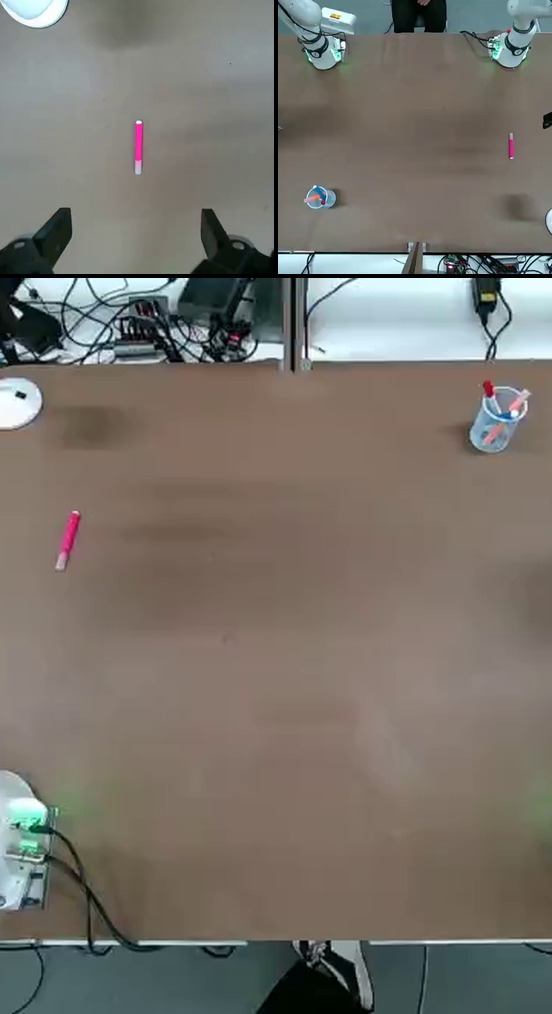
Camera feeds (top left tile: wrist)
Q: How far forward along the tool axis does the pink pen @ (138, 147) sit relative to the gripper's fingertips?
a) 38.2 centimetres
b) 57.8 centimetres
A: a
